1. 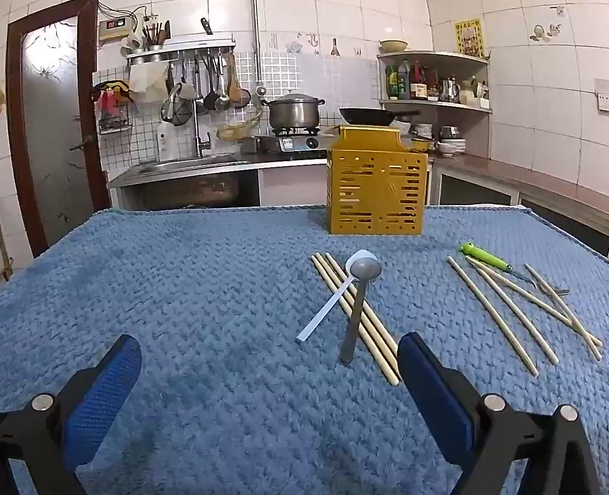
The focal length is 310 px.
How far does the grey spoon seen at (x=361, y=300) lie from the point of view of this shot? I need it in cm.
30.3 cm
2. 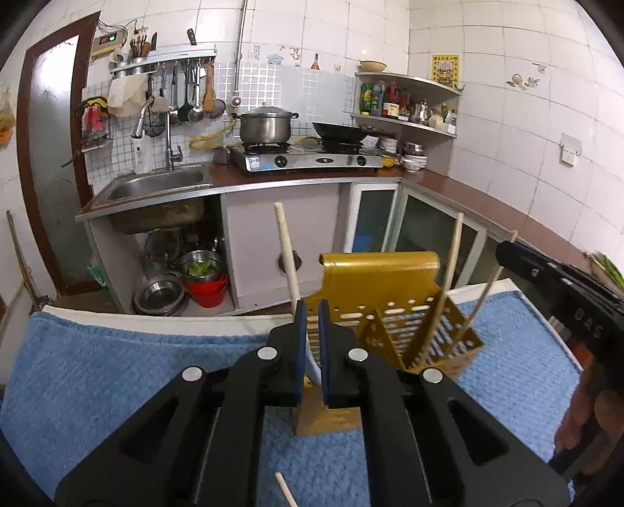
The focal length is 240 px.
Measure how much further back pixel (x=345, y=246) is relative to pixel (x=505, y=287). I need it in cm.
84.3 cm
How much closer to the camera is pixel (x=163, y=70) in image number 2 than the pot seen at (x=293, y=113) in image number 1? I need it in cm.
54.6 cm
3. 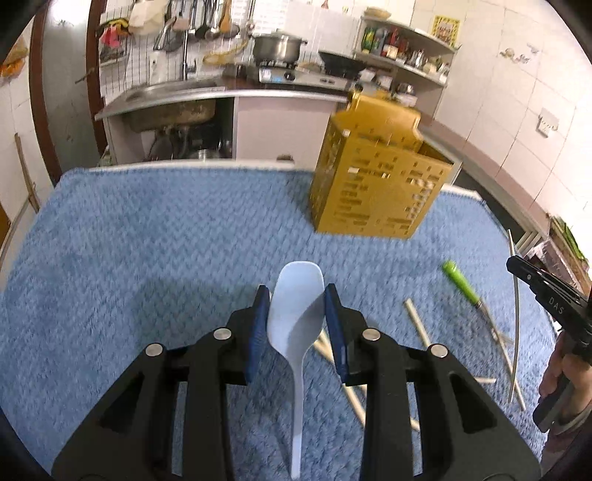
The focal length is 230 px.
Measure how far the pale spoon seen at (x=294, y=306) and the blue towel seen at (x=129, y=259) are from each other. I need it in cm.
20.8 cm
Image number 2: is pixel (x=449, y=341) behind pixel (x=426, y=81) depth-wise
No
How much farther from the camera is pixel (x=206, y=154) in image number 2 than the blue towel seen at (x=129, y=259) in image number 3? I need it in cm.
99.4 cm
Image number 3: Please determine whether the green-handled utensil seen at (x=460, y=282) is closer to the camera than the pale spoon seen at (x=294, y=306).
No
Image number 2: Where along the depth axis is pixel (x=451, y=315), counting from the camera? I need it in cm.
19.5 cm
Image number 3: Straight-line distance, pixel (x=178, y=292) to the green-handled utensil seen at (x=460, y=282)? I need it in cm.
36.0 cm
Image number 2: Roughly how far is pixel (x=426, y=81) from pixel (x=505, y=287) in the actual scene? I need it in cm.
137.0 cm
